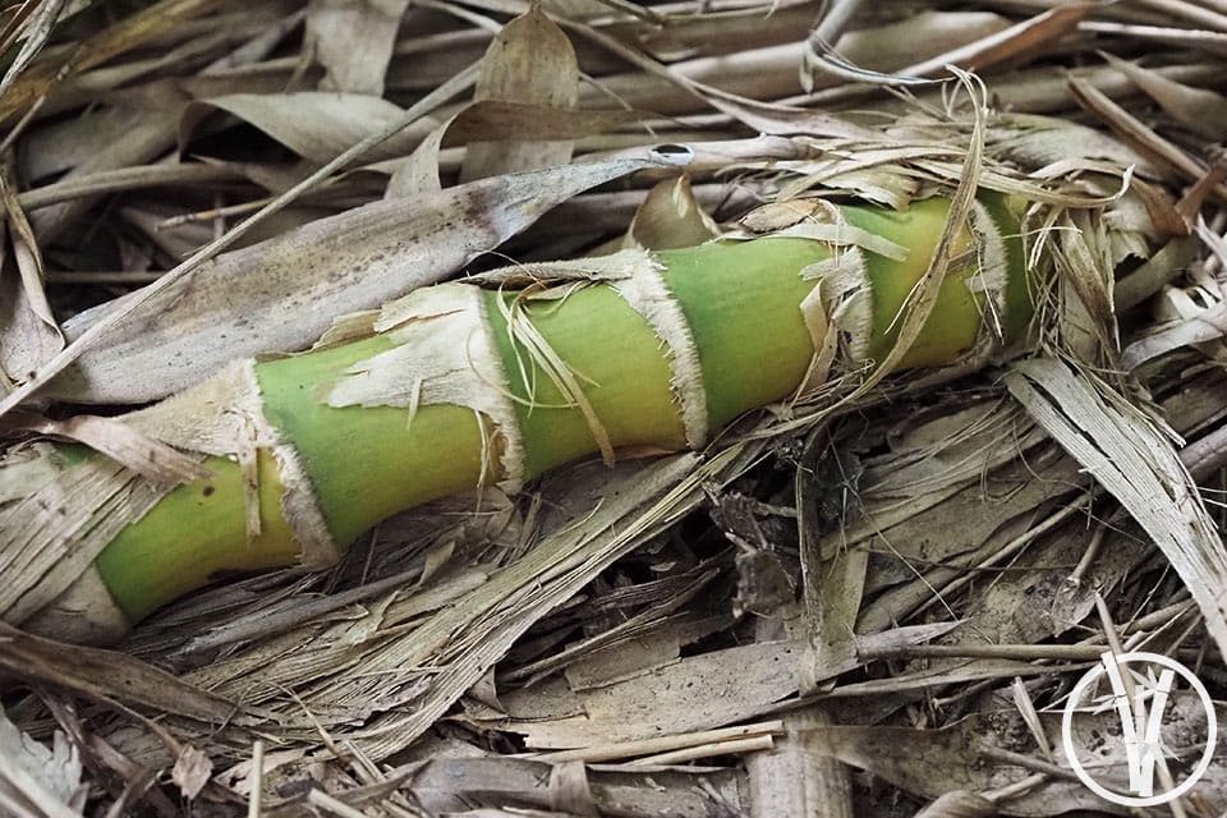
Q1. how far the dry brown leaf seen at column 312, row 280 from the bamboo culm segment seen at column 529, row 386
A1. around 56mm

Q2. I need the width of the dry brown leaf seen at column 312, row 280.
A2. around 20mm

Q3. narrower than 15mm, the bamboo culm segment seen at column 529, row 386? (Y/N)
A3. N

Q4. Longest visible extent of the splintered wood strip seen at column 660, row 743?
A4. around 49mm

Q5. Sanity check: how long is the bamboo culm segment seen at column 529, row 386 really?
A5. around 206mm

